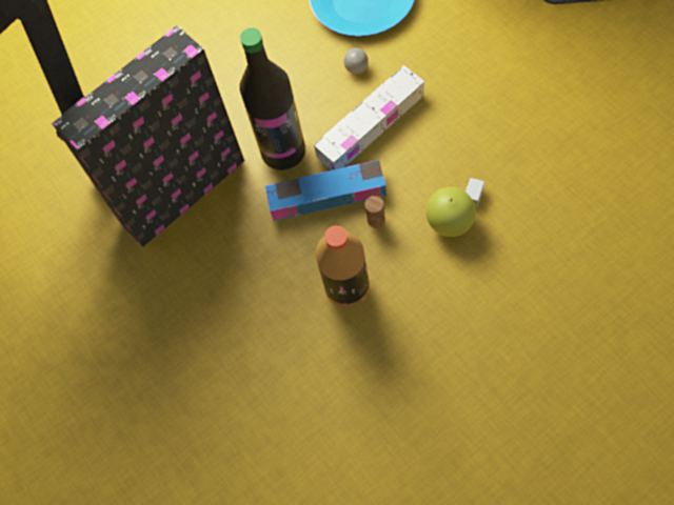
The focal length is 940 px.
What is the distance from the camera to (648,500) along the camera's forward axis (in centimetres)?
126.0

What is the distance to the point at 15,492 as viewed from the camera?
1346 millimetres

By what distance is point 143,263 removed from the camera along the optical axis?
1.48 m

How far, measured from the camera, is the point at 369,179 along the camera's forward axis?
146.4 cm

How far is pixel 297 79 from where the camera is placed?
1597 mm

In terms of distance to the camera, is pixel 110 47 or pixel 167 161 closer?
pixel 167 161

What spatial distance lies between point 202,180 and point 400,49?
1.354 ft

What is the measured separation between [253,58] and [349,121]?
10.23 inches

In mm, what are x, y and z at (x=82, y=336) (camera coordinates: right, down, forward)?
(-389, 128, 1438)

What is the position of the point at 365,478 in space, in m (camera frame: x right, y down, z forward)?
(0.040, 0.315, 1.308)

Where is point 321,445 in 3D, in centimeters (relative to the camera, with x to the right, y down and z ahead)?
(-2.2, 27.4, 133.3)

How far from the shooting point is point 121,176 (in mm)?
1323

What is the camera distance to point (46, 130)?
5.254 ft

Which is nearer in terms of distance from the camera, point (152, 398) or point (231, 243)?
point (152, 398)

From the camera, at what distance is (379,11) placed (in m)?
1.64

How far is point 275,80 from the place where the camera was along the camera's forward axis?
1.34 meters

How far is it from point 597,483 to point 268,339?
51.0cm

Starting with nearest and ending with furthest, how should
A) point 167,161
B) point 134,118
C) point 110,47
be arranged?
point 134,118, point 167,161, point 110,47

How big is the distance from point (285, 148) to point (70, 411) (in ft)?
1.69

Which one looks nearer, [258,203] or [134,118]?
[134,118]

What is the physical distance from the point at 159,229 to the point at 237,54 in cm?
35.6

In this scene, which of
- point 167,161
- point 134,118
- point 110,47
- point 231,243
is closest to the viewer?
point 134,118

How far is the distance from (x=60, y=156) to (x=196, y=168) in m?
0.28
